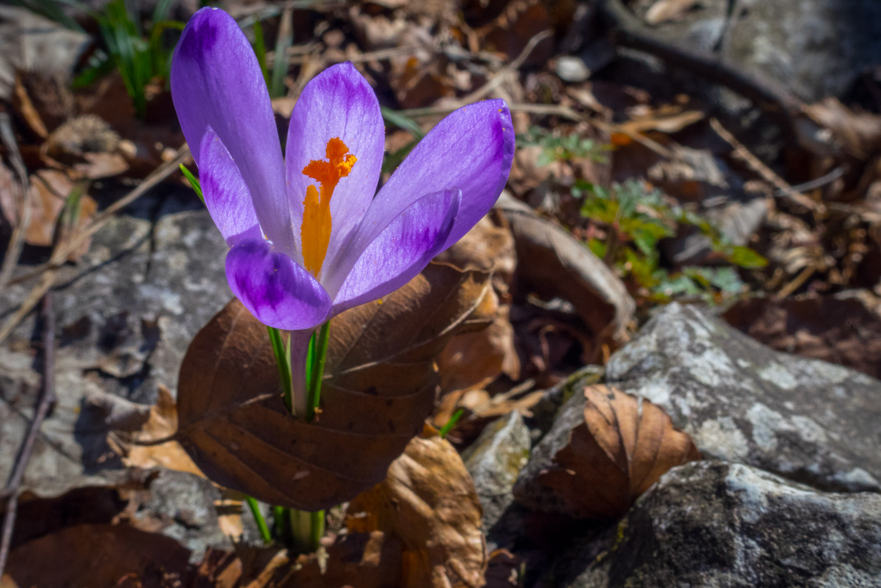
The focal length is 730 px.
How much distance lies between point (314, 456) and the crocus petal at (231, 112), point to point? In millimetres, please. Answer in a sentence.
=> The direct distance between point (314, 456) and the crocus petal at (231, 112) works out to 60mm.
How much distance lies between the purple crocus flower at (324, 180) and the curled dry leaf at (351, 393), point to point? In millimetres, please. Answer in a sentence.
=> The direct distance between the purple crocus flower at (324, 180) and the curled dry leaf at (351, 393) works out to 41mm.
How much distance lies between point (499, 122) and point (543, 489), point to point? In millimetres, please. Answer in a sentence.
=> The direct distance between point (499, 122) and point (543, 489) works out to 94mm.
